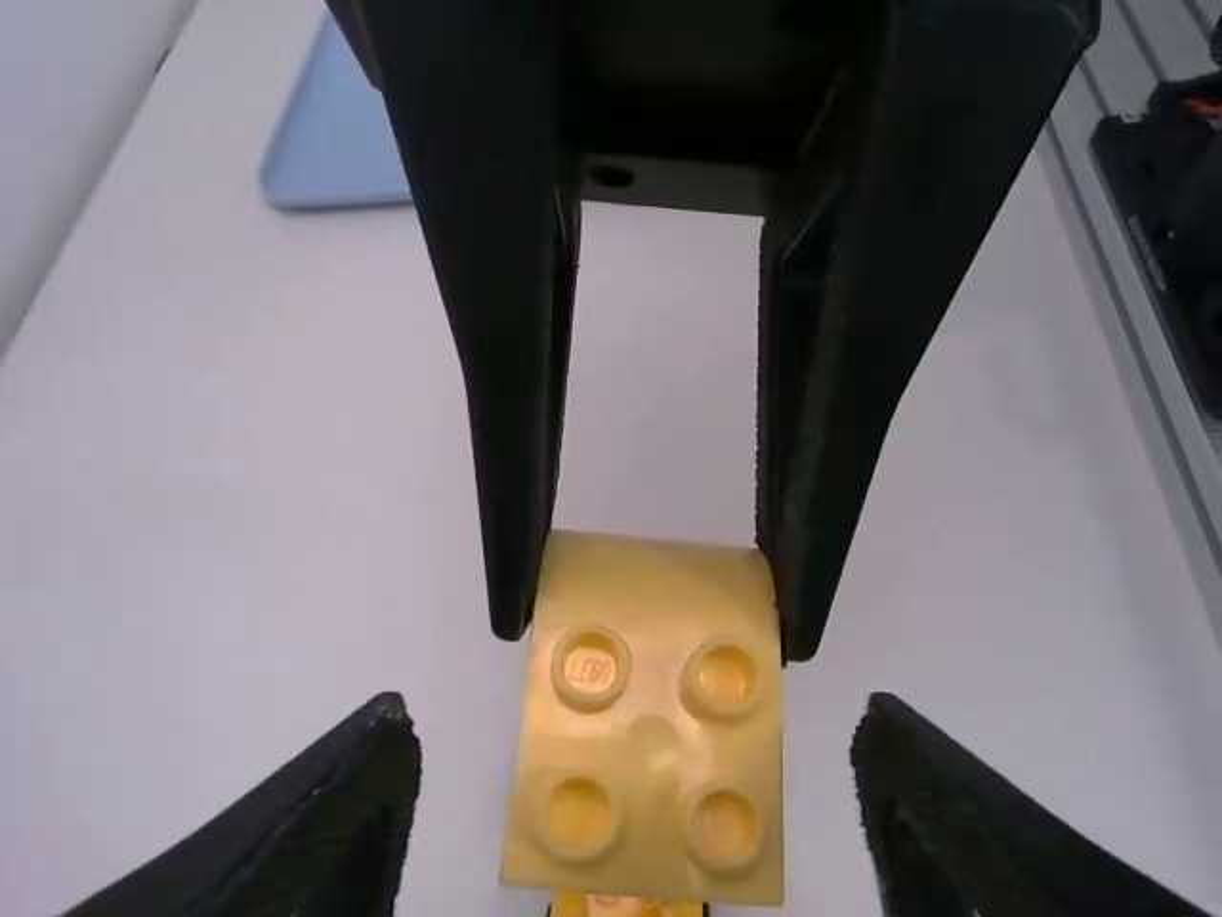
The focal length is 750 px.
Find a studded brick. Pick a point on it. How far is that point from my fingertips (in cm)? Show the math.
Where the fingertips would meet: at (631, 736), depth ≈ 9.5 cm
Studded brick: at (653, 738), depth ≈ 8.6 cm
Ahead = object depth - fingertip depth = 8.6 - 9.5 = -0.9 cm
Right of the fingertips ≈ 0.3 cm
Down from the fingertips ≈ -0.3 cm
Distance = √(ahead² + right² + down²) = √((-0.9)² + 0.3² + (-0.3)²) = 1.0 cm
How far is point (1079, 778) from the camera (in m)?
0.302
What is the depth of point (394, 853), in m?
0.087
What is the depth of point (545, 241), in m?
0.078
